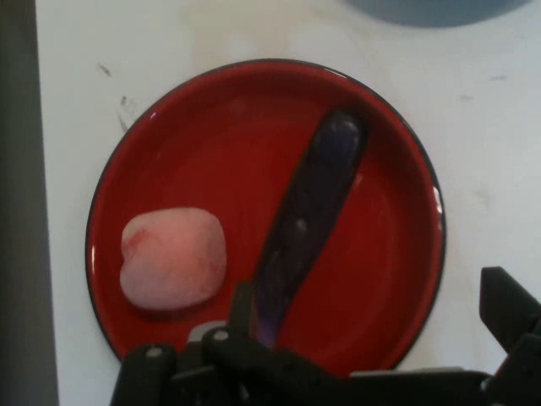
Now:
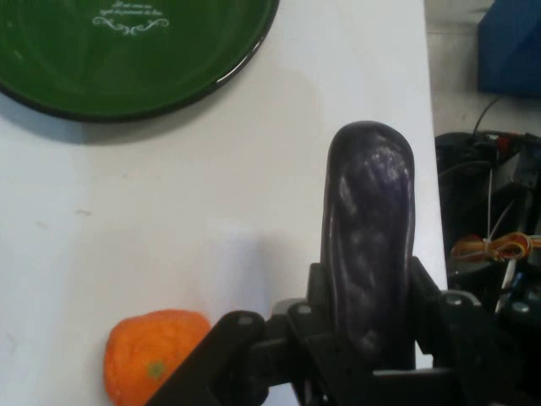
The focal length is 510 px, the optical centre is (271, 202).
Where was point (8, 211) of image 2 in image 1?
[432, 94]
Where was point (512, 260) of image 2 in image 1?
out of view
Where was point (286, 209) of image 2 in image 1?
out of view
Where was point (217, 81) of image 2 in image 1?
out of view
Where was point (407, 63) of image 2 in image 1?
out of view
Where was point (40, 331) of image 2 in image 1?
[504, 182]
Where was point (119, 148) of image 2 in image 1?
[508, 15]
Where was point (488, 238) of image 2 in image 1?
out of view
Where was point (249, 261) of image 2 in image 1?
out of view
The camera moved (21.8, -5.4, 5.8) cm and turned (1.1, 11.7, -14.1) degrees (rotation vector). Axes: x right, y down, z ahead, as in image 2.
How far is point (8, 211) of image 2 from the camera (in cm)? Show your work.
Same point in image 1: (432, 94)
Lens distortion: small
With the camera's turn undone = (432, 94) rotated by (-1.1, -11.7, 14.1) degrees = (343, 137)
Shift in x = 343 − 8 = 335 px
Pixels from centre = 343 − 271 = 72 px
Depth = (focal length × move right − pixels from centre × move ahead) / shift = (510 × 21.8 − 72 × 5.8) / 335 = (11118 − 417.6) / 335 = 10700.4 / 335 = 31.9 cm
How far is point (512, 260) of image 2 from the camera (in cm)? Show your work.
Same point in image 1: out of view, so can't triangulate
Estimated depth ≈ 60.7 cm
